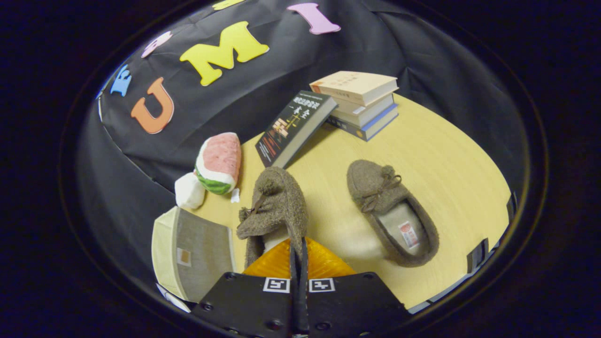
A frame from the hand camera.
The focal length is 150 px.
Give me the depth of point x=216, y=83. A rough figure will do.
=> 0.47 m
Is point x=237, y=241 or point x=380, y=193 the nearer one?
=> Point x=380, y=193
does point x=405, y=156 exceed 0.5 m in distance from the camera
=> No
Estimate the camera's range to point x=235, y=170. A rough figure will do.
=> 0.43 m
